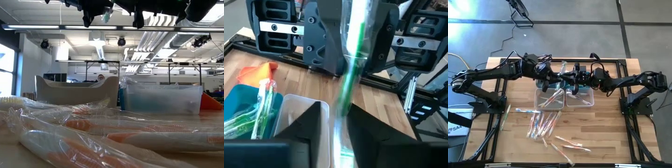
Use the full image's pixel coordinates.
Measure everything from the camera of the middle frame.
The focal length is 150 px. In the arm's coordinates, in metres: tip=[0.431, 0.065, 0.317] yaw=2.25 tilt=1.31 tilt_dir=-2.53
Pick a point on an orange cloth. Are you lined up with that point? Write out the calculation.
Orange cloth: at (258, 72)
Spot straight below the gripper: (334, 111)
Gap right in the image ≈ -0.147 m
Gap up in the image ≈ 0.308 m
Image right, in the arm's axes = (cos(yaw), sin(yaw)) = (cos(2.25), sin(2.25)) = (-0.628, 0.778)
Image up, in the arm's axes = (-sin(yaw), cos(yaw)) = (-0.778, -0.628)
Move = gap right · image right + gap up · image up = -0.147 · (-0.628, 0.778) + 0.308 · (-0.778, -0.628) = (-0.147, -0.308) m
Goal = tip + move = (0.431, 0.065) + (-0.147, -0.308) = (0.284, -0.243) m
Distance to move = √((-0.147)² + (-0.308)²) = 0.341 m
Lined up (within 0.02 m)? 0.341 ≥ 0.02, so no
